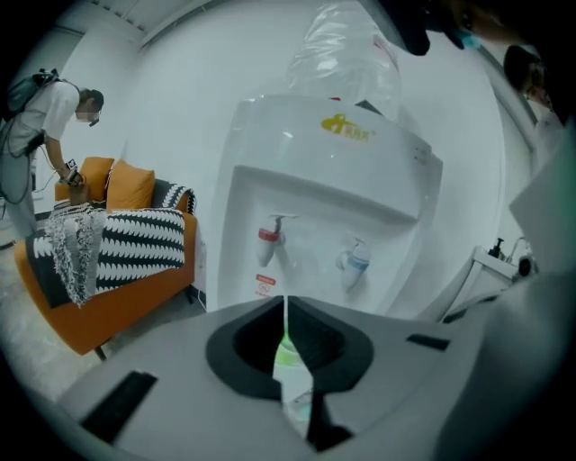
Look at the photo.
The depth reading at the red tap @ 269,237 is 14.5 centimeters.
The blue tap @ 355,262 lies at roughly 13.8 centimeters from the camera.
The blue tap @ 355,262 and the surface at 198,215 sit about 65.0 centimeters from each other.
